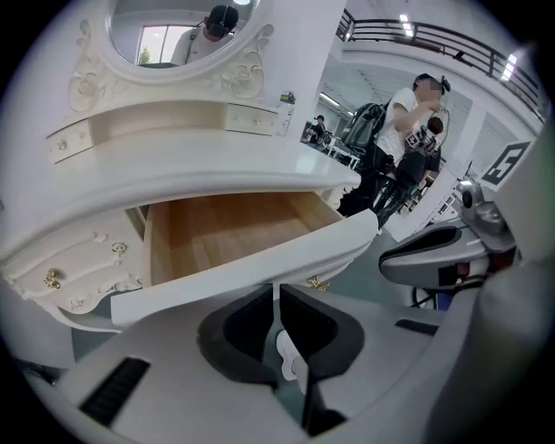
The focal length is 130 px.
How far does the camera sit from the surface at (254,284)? 10.2cm
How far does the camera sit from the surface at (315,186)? 20.3cm
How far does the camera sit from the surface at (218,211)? 27.2cm
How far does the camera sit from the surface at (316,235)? 14.7cm
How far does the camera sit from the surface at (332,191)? 33.3cm
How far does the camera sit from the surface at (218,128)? 32.5cm
